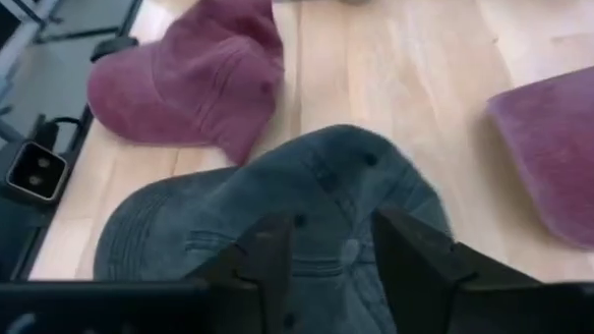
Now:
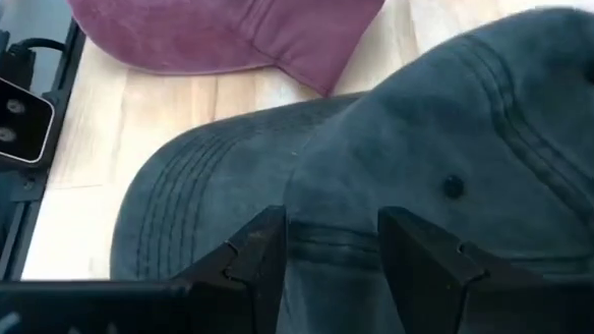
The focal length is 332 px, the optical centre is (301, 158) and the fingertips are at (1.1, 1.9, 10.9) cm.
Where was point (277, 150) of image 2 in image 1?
[201, 195]
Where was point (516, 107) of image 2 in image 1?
[332, 176]
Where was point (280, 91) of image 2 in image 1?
[215, 159]
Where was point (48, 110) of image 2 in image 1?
[62, 165]
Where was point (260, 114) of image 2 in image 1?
[198, 173]
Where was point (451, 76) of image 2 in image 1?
[289, 158]
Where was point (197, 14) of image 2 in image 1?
[168, 111]
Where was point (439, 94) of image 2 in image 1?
[285, 167]
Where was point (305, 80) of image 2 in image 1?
[230, 154]
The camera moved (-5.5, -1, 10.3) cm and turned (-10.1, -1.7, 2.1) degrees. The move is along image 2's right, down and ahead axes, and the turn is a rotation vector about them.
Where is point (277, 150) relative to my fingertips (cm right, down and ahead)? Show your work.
In image 1: (201, 195)
Lens distortion: small
With the camera's turn undone = (201, 195) rotated by (10.1, 1.7, -2.1) degrees = (212, 140)
Shift in x = 212 - 277 = -65 px
Pixels from centre = 212 - 301 = -89 px
Depth = (focal length * move right - pixels from centre * move ahead) / shift = (332 * (-5.5) - (-89) * 10.3) / (-65) = (-1826 - (-916.7)) / (-65) = -909.3 / (-65) = 14.0 cm
Right of the camera = (x - centre x) * depth / focal length = (277 - 301) * 14.0 / 332 = -1.0 cm
Down from the camera = (y - centre y) * depth / focal length = (150 - 158) * 14.0 / 332 = -0.3 cm
Offset = (right, down, depth) - fingertips = (-1.0, -0.3, 14.0) - (1.1, 1.9, 10.9) = (-2.1, -2.2, 3.1) cm
If I closed now, would that point be between the fingertips? no
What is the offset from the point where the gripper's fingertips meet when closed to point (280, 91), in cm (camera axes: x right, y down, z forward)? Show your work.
In image 1: (215, 159)
Lens distortion: small
With the camera's turn undone = (215, 159) rotated by (10.1, 1.7, -2.1) degrees = (223, 103)
Shift in x = 223 - 280 = -57 px
Pixels from centre = 223 - 301 = -78 px
Depth = (focal length * move right - pixels from centre * move ahead) / shift = (332 * (-5.5) - (-78) * 10.3) / (-57) = (-1826 - (-803.4)) / (-57) = -1022.6 / (-57) = 17.9 cm
Right of the camera = (x - centre x) * depth / focal length = (280 - 301) * 17.9 / 332 = -1.1 cm
Down from the camera = (y - centre y) * depth / focal length = (91 - 158) * 17.9 / 332 = -3.6 cm
Offset = (right, down, depth) - fingertips = (-1.1, -3.6, 17.9) - (1.1, 1.9, 10.9) = (-2.2, -5.5, 7.0) cm
If I closed now, would that point be between the fingertips? no
